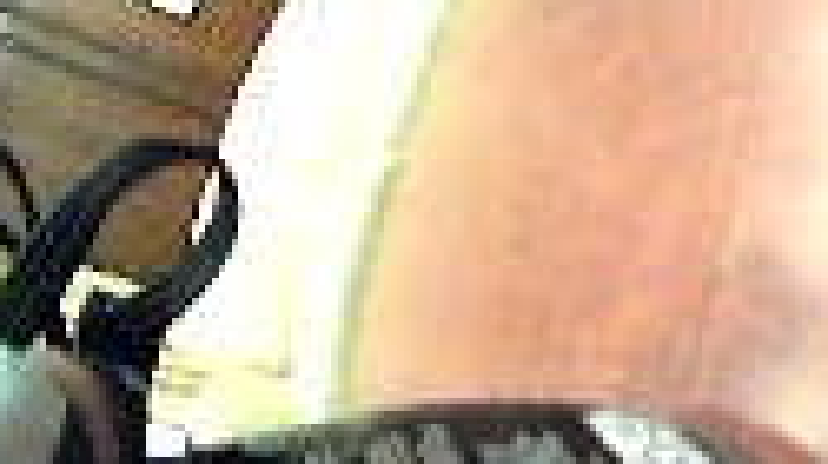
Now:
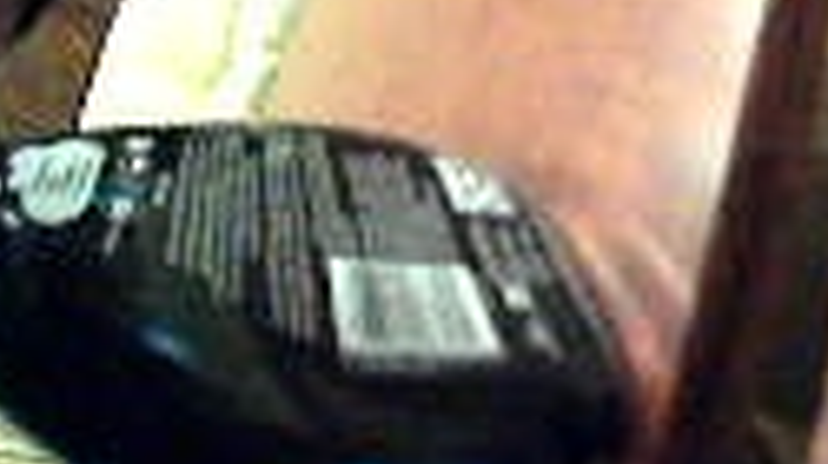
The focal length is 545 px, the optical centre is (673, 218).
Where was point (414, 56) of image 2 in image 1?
[541, 171]
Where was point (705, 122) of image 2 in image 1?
out of view
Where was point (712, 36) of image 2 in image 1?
out of view
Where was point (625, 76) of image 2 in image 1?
out of view
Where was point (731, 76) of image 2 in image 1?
out of view
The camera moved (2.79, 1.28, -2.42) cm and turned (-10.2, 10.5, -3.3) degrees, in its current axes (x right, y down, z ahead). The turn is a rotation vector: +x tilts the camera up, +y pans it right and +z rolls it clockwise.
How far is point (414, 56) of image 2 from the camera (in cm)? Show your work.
In image 1: (541, 171)
Lens distortion: too large to triangulate
Depth by eye: about 22.7 cm
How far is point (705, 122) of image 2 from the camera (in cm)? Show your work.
In image 1: out of view, so can't triangulate
Depth by eye: about 12.8 cm
